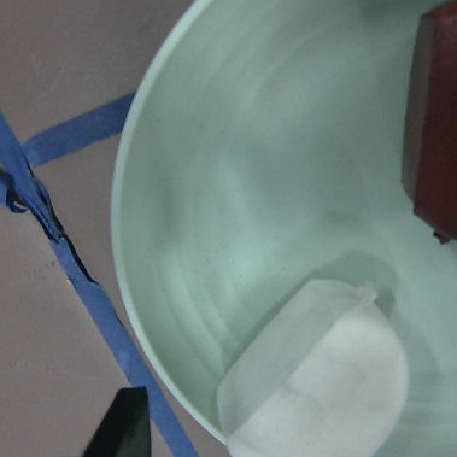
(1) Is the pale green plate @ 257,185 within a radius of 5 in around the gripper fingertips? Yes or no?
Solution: Yes
